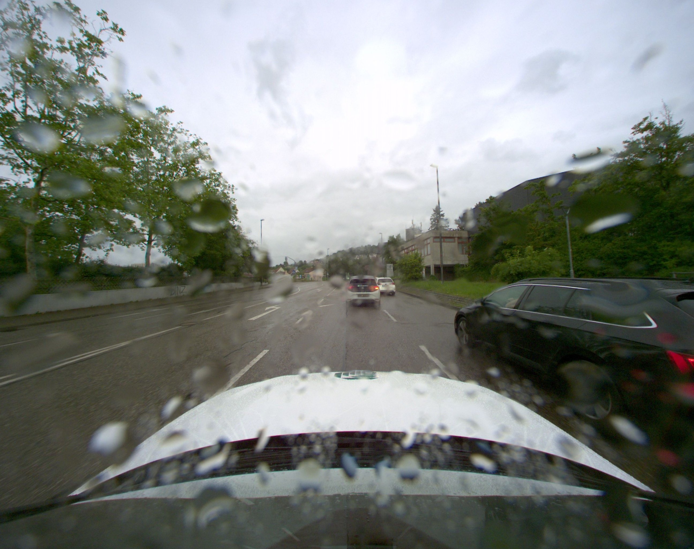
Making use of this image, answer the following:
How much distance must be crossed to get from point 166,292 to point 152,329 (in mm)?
14591

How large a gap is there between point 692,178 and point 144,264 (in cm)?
3676

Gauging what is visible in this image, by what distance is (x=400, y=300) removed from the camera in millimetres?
16097

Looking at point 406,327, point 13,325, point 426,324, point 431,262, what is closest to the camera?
point 406,327

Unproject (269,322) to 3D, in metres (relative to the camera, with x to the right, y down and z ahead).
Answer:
(-2.73, 1.63, 8.63)

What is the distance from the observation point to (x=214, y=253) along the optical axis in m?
25.0

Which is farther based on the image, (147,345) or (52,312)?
(52,312)

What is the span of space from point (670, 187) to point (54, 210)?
42166mm

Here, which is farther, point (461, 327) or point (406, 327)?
point (406, 327)

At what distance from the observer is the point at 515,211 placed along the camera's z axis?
78.9 ft

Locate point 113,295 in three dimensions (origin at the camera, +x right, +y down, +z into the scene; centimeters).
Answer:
(-1437, 130, 1568)

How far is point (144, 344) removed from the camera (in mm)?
5968

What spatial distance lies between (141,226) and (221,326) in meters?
9.88

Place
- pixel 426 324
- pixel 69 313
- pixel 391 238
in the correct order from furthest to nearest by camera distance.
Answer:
pixel 391 238 > pixel 69 313 > pixel 426 324

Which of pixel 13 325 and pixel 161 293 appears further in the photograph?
pixel 161 293

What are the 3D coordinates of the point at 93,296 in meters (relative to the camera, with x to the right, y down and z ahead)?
(-14.40, 1.31, 14.49)

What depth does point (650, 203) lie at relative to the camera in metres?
15.0

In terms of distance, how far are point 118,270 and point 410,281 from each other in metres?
26.8

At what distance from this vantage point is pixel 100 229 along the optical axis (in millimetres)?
18725

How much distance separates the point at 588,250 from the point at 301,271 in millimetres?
65215

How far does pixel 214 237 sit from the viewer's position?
972 inches

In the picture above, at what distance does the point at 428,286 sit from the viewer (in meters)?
19.6

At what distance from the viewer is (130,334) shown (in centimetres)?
735
